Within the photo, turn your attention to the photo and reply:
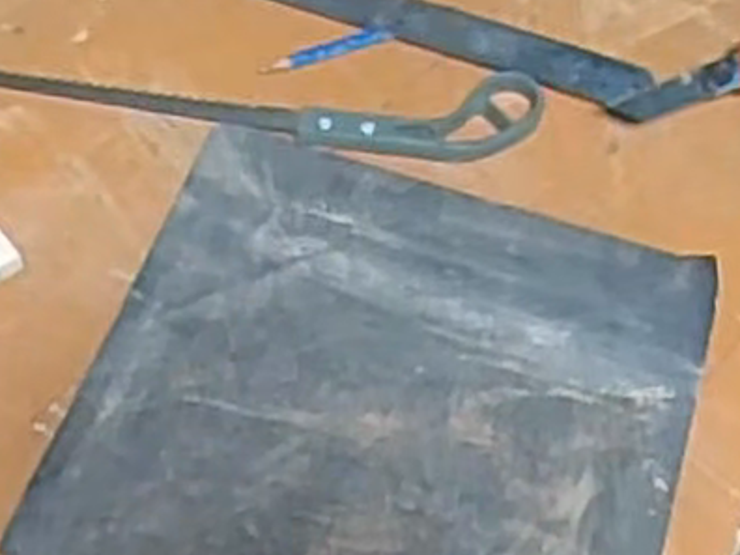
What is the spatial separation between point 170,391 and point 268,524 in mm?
71

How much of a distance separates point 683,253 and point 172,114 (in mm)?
245

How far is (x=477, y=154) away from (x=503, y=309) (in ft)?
0.28

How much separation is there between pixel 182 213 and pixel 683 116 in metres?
0.24

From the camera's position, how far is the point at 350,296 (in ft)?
2.06

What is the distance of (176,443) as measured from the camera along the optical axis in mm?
586

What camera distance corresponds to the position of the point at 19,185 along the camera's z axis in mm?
649

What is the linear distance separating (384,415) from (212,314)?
8.7cm

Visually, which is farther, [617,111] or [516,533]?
[617,111]

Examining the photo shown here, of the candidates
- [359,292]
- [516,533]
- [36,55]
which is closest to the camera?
[516,533]

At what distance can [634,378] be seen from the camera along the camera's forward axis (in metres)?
0.61

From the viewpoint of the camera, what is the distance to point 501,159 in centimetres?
67.1

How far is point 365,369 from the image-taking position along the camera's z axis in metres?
0.61

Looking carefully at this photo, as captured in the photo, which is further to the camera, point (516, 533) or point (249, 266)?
point (249, 266)

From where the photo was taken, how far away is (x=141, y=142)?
2.176 feet

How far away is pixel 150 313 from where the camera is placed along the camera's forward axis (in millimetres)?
618

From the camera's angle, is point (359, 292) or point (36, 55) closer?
point (359, 292)

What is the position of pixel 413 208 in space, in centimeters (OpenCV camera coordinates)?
(2.0, -3.2, 65.4)

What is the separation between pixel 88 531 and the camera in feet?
1.86

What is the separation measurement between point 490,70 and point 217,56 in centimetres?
13.3

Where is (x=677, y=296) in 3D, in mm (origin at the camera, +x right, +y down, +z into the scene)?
(135, 8, 631)

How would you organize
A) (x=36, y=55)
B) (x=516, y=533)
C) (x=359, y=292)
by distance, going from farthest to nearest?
(x=36, y=55) → (x=359, y=292) → (x=516, y=533)

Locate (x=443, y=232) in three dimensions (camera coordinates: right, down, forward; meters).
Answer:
(0.033, -0.020, 0.647)
